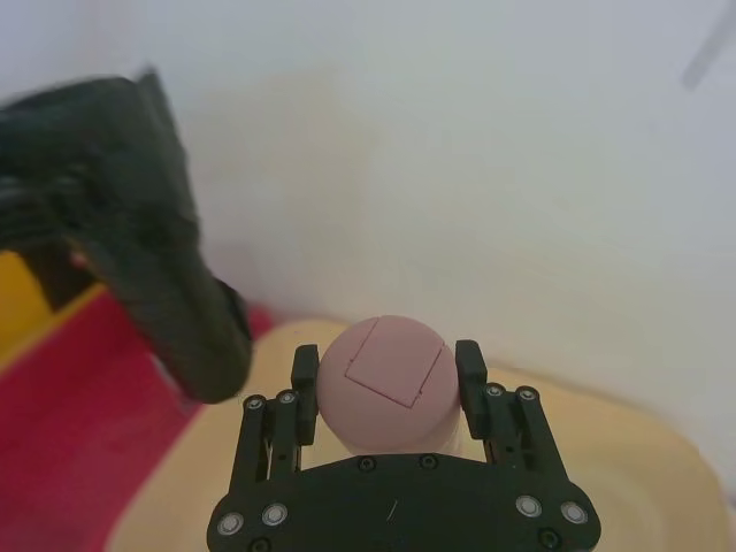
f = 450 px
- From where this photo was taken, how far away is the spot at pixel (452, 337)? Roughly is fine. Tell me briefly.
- That's 0.38 m.
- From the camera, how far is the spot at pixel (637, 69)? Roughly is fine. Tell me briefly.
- Somewhere near 0.21 m.
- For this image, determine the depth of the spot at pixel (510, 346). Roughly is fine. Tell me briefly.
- The spot at pixel (510, 346) sits about 0.36 m away.
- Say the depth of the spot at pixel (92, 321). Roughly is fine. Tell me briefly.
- Approximately 0.43 m.
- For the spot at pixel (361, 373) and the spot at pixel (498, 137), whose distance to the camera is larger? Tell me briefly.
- Farther: the spot at pixel (498, 137)
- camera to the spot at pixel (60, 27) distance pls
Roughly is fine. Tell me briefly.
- Somewhere near 0.34 m.
